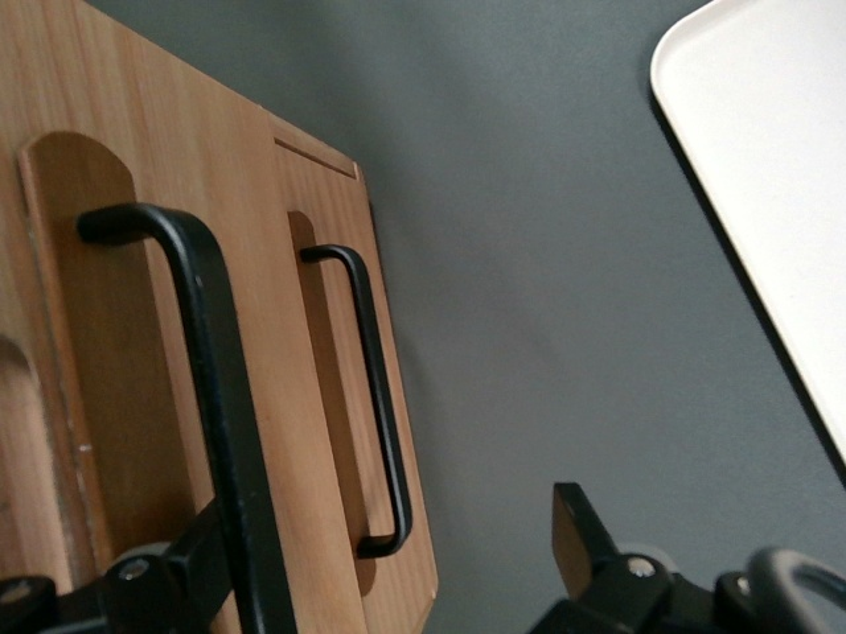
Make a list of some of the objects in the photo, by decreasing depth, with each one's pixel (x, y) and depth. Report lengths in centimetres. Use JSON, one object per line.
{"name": "white tray", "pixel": [752, 93], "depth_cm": 31.6}
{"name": "wooden cabinet", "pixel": [102, 455], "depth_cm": 13.4}

